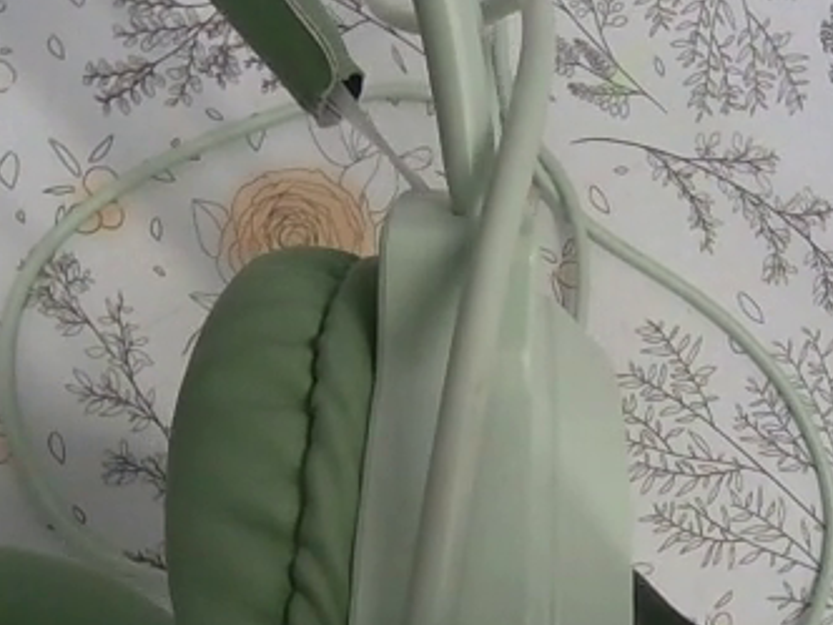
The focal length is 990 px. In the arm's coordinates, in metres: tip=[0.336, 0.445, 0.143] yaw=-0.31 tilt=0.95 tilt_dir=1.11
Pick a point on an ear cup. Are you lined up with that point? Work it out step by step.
Ear cup: at (272, 415)
Where the gripper would land, going straight down: (461, 554)
Offset right in the image ≈ -0.029 m
Offset up in the image ≈ 0.018 m
Image right, in the arm's axes = (cos(yaw), sin(yaw)) = (cos(-0.31), sin(-0.31)) = (0.952, -0.305)
Image up, in the arm's axes = (-sin(yaw), cos(yaw)) = (0.305, 0.952)
Move = offset right × image right + offset up × image up = -0.029 × (0.952, -0.305) + 0.018 × (0.305, 0.952) = (-0.022, 0.026) m
New position = tip + move = (0.336, 0.445) + (-0.022, 0.026) = (0.314, 0.471) m
Distance to move = √((-0.022)² + 0.026²) = 0.034 m
Lined up (within 0.02 m)? 0.034 ≥ 0.02, so no
